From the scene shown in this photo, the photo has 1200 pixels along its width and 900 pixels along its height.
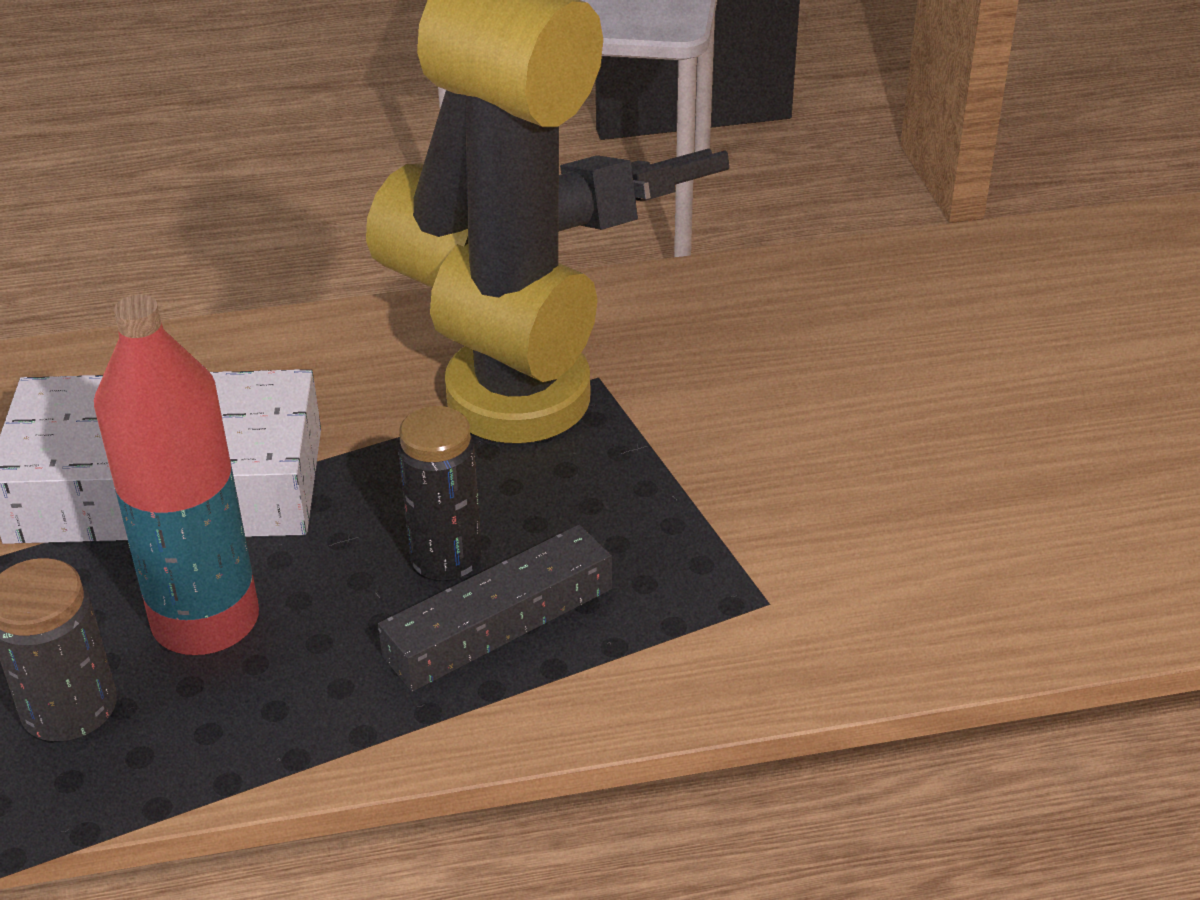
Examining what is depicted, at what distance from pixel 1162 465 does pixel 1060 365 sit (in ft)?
0.52

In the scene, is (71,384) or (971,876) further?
(971,876)

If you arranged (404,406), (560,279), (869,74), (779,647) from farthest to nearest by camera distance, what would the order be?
(869,74), (404,406), (560,279), (779,647)

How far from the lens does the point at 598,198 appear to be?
66.09 inches

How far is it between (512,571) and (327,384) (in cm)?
35.1

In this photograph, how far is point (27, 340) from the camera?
5.657 feet

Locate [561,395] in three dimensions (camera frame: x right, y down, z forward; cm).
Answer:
(-3.5, -4.9, 159.5)

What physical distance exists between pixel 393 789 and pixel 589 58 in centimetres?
59.7

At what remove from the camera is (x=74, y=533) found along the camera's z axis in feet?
4.92

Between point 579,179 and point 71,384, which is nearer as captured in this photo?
point 71,384

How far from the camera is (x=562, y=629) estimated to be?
4.670 ft

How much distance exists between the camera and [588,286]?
5.116 feet

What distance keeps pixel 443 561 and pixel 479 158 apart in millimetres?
333

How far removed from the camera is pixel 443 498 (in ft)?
4.59

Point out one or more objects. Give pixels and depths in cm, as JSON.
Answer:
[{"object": "box", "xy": [495, 607], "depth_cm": 138.8}, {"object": "jar", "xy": [53, 651], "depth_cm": 127.3}]

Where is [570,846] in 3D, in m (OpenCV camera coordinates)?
(-0.035, 0.474, 2.103)

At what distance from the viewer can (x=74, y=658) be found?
128.9 cm

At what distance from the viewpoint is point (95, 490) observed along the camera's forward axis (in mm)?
1468
